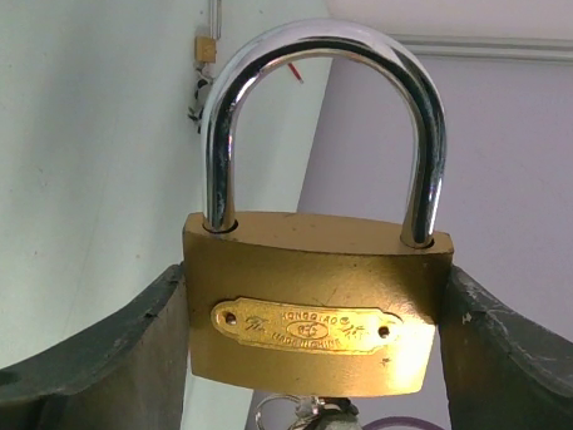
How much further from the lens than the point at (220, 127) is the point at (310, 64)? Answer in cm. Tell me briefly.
From the camera, the point at (310, 64) is more distant than the point at (220, 127) by 75cm.

